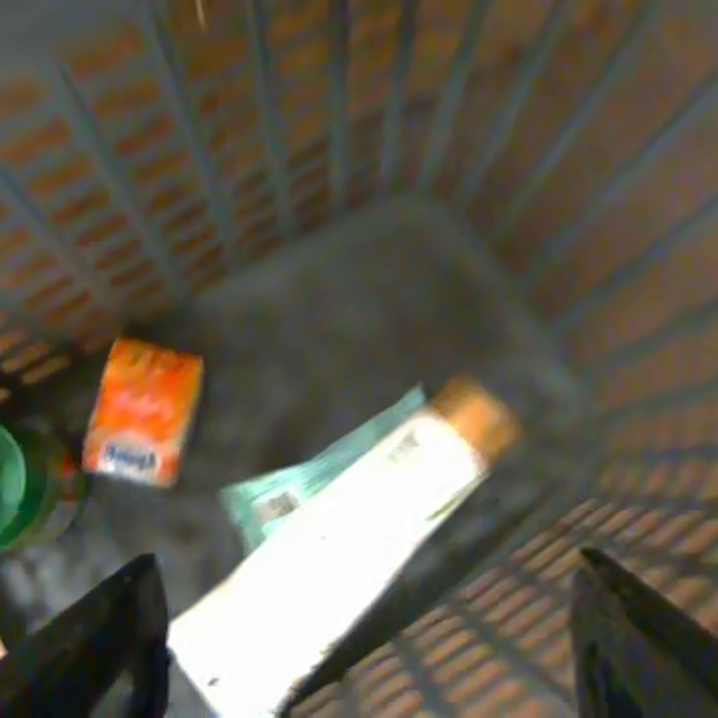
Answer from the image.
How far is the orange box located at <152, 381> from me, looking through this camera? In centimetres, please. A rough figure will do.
~36 centimetres
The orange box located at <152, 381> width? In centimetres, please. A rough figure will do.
~5 centimetres
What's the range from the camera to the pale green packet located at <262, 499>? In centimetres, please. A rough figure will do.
~36 centimetres
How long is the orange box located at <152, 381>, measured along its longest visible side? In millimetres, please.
~74 millimetres
